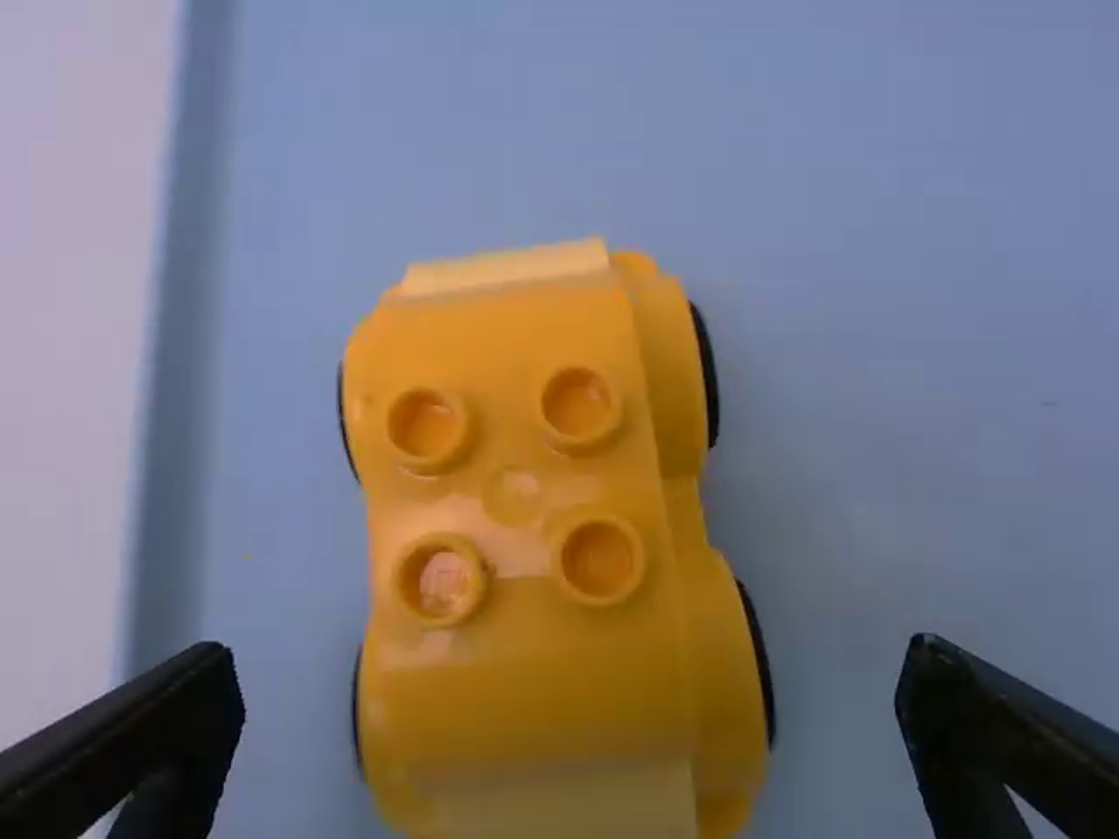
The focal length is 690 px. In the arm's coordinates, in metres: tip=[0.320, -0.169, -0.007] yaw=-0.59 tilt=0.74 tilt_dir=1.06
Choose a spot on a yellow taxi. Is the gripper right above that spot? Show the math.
Yellow taxi: at (516, 672)
Where the gripper would land: (566, 678)
Offset right in the image ≈ -0.004 m
Offset up in the image ≈ 0.002 m
Image right, in the arm's axes = (cos(yaw), sin(yaw)) = (cos(-0.59), sin(-0.59)) = (0.831, -0.556)
Image up, in the arm's axes = (-sin(yaw), cos(yaw)) = (0.556, 0.831)
Move = offset right * image right + offset up * image up = -0.004 * (0.831, -0.556) + 0.002 * (0.556, 0.831) = (-0.002, 0.004) m
New position = tip + move = (0.320, -0.169) + (-0.002, 0.004) = (0.318, -0.165) m
Length of the move = sqrt((-0.002)^2 + 0.004^2) = 0.004 m
Lined up (within 0.02 m)? 0.004 < 0.02, so yes
